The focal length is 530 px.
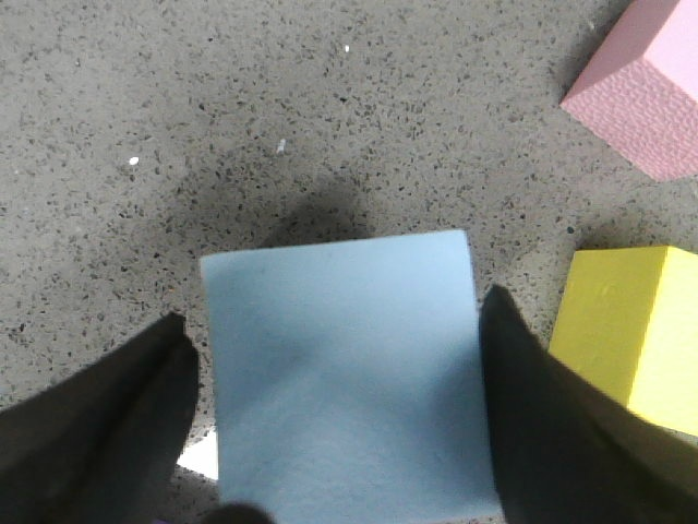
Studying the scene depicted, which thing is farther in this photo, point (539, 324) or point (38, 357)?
point (539, 324)

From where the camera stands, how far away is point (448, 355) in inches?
4.48

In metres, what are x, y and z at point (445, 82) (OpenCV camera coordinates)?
(0.043, -0.071, 0.244)

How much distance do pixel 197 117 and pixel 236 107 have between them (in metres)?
0.017

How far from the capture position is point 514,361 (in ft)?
0.325

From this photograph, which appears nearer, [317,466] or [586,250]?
[317,466]

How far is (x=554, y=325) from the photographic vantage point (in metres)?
0.241

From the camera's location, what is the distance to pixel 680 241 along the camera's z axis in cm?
25.1

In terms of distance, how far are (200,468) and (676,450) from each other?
0.196m

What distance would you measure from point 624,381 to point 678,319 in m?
0.028

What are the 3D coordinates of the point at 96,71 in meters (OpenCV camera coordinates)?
(-0.107, -0.070, 0.227)

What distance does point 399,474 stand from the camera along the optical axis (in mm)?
109

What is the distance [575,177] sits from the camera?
0.248 meters

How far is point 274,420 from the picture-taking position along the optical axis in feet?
0.355

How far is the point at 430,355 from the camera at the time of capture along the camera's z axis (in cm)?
11.3

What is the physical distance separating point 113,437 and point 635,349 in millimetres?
168

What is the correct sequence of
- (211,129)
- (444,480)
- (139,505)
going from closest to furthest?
(139,505) < (444,480) < (211,129)

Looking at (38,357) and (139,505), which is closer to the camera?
(139,505)

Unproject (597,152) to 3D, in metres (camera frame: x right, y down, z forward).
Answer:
(0.115, -0.040, 0.250)

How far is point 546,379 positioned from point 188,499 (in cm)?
18.4

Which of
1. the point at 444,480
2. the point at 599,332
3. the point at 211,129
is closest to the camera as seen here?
the point at 444,480

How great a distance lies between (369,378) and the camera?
0.112 meters

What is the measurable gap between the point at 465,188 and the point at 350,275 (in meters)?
0.142
